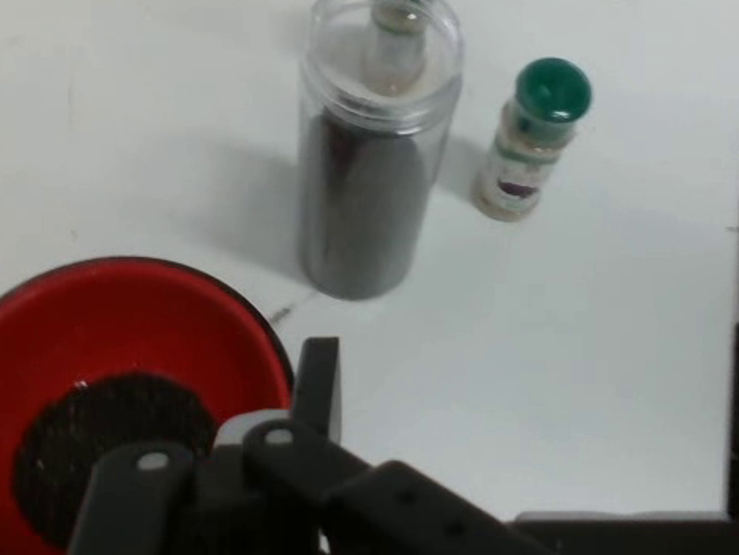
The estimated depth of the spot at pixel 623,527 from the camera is 0.116 m.
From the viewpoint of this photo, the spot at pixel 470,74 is 0.564 m away.
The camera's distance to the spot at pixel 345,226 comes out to 0.429 m.
